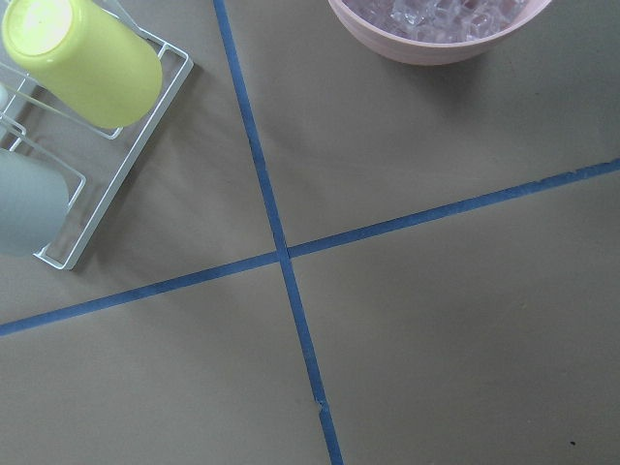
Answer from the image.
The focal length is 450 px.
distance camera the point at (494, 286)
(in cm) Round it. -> around 39cm
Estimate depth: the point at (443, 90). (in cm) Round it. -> around 41cm
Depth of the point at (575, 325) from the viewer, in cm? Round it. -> around 38cm
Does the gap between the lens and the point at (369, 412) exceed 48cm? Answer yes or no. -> no
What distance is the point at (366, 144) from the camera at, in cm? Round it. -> around 40cm
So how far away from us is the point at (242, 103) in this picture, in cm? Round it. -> around 41cm
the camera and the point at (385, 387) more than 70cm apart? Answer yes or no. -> no
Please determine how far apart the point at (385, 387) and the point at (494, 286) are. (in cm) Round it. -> around 13cm
